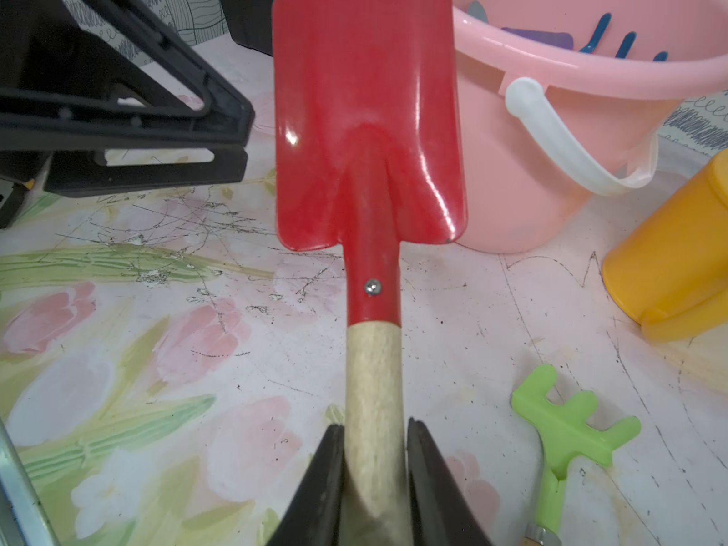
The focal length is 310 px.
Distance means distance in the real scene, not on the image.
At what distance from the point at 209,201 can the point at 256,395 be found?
207 millimetres

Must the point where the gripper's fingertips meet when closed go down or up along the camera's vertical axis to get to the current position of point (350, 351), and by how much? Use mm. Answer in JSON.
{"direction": "up", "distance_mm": 28}

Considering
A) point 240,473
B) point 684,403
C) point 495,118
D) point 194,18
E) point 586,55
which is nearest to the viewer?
point 586,55

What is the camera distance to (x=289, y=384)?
24.0 cm

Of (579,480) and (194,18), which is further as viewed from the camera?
(194,18)

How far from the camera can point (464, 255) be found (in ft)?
1.00

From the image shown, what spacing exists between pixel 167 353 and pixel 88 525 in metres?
0.10

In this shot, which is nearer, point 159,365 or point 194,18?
point 159,365

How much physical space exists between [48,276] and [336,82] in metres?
0.33

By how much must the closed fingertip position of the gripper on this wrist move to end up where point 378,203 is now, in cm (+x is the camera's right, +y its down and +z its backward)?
(0.1, -7.1, -0.7)

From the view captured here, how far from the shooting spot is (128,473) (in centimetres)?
21.0

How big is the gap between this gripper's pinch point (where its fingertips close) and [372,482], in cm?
2.0

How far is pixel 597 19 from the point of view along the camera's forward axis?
258 millimetres

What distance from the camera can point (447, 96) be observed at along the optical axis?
109mm

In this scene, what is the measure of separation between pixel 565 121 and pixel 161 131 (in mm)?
193

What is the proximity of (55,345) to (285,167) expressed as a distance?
27.5 centimetres

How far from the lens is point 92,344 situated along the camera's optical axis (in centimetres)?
25.4

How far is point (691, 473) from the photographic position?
0.21 meters

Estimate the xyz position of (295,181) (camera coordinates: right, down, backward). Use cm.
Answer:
(-2.5, -3.1, -11.1)

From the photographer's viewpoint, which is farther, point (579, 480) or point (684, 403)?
point (684, 403)

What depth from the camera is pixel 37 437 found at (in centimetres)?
22.0

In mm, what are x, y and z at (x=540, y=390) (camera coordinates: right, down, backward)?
(129, 80, -221)

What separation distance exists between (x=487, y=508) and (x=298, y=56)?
26.0 cm

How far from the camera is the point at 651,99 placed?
14.3 centimetres

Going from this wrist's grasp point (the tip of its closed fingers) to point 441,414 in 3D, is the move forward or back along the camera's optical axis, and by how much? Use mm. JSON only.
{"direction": "forward", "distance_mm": 135}

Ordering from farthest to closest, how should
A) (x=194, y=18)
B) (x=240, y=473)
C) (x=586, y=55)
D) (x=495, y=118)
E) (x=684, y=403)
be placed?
(x=194, y=18) > (x=684, y=403) > (x=240, y=473) > (x=495, y=118) > (x=586, y=55)

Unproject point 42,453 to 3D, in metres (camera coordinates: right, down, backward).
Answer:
(-0.217, 0.114, -0.215)
